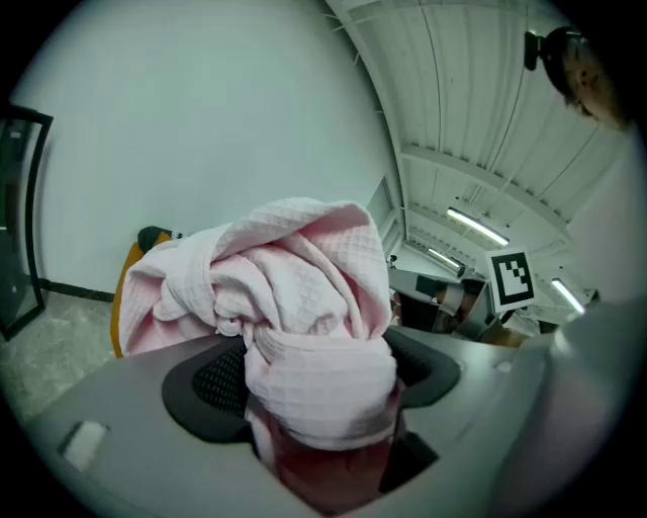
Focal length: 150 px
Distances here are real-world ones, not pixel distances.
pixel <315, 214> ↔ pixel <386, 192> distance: 3470 mm
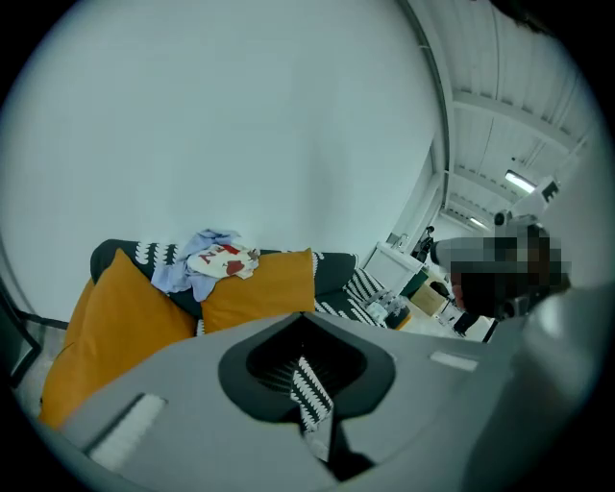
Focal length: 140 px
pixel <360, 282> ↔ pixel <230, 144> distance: 1223 mm
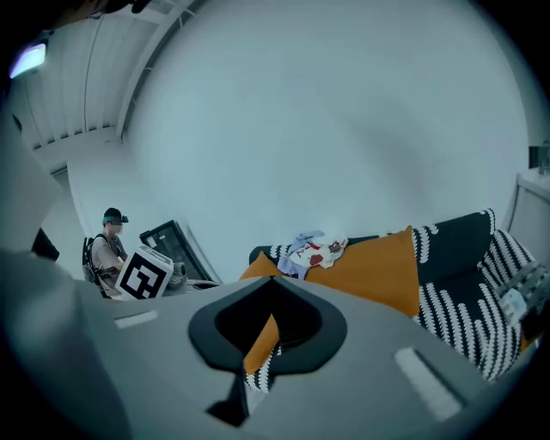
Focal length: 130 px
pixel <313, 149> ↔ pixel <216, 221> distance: 797 mm
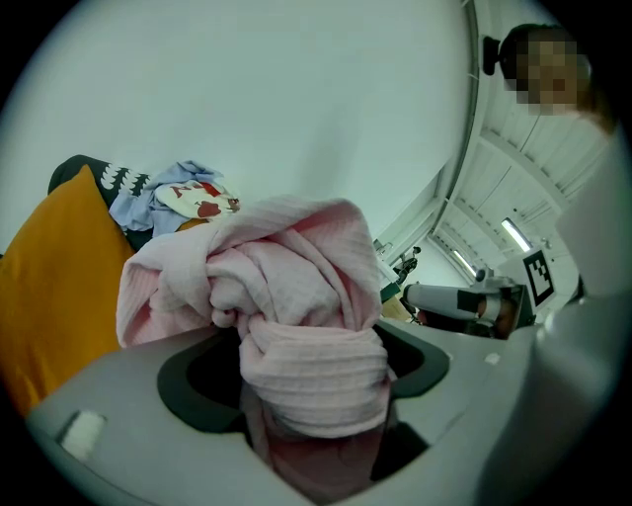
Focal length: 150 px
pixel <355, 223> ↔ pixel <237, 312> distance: 91 mm
